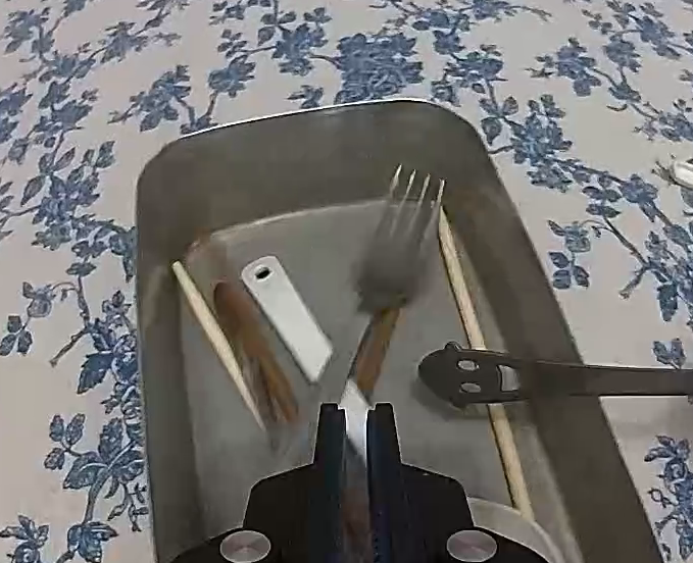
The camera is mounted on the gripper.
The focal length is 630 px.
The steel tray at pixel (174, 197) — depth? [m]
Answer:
0.226
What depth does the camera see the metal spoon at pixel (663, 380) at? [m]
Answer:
0.215
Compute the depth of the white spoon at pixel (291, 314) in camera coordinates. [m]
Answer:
0.226
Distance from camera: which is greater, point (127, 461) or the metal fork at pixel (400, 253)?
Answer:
metal fork at pixel (400, 253)
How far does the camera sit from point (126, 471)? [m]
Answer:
0.204
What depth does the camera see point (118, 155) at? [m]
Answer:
0.294
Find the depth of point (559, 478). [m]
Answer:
0.194
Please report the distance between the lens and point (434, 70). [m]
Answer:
0.325
